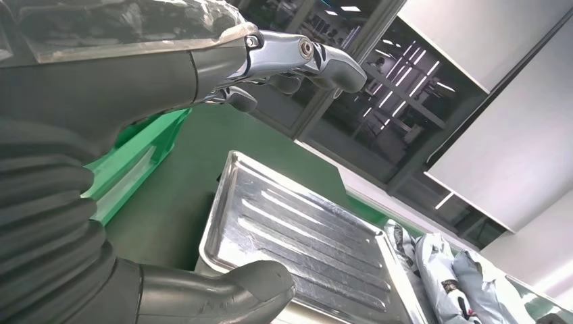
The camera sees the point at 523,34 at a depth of 2.6 meters.
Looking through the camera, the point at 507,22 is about 2.5 meters away.
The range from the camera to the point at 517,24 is 2.5 meters.
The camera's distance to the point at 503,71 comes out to 2.7 meters.
